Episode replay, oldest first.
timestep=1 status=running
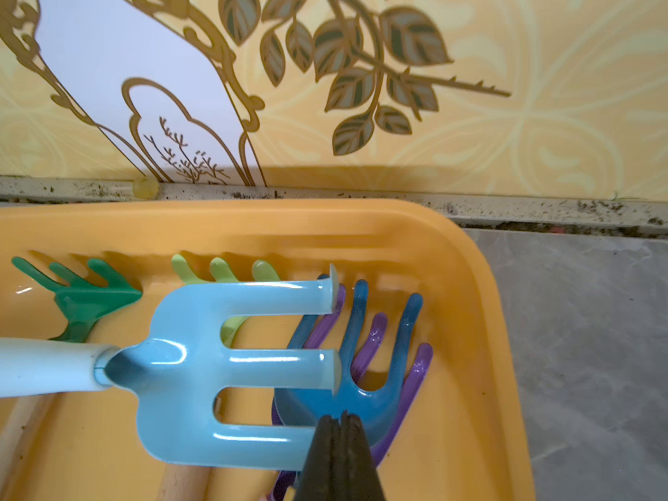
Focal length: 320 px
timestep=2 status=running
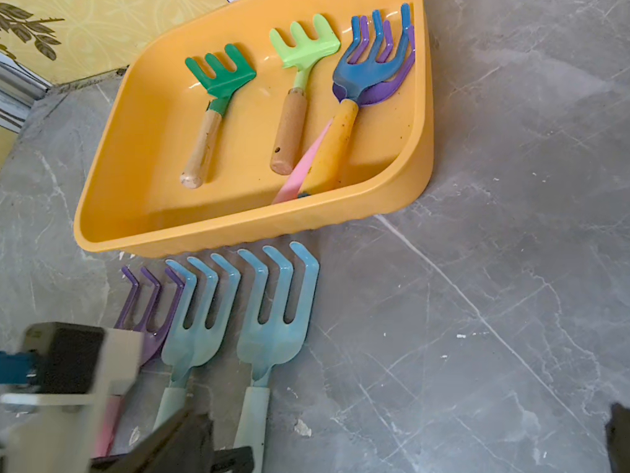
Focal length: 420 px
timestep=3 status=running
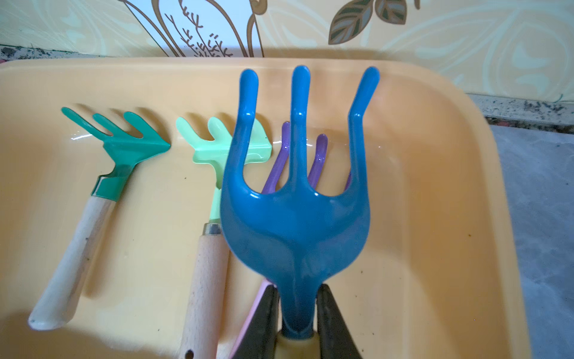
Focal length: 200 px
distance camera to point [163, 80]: 14 centimeters.
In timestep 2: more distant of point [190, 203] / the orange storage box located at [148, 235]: Point [190, 203].
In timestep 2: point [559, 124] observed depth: 29 centimeters.
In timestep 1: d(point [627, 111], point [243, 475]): 29 centimeters.
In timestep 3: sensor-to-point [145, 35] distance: 22 centimeters.
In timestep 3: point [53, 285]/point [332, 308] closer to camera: Point [332, 308].
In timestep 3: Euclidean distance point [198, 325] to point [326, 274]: 10 centimeters.
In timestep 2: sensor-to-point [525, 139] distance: 30 centimeters.
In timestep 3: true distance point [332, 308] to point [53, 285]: 21 centimeters.
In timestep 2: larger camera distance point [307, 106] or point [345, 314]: Point [307, 106].
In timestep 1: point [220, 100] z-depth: 21 centimeters.
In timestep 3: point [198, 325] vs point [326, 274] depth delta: 4 centimeters.
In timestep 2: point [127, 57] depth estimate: 69 centimeters.
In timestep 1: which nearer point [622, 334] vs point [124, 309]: Point [622, 334].
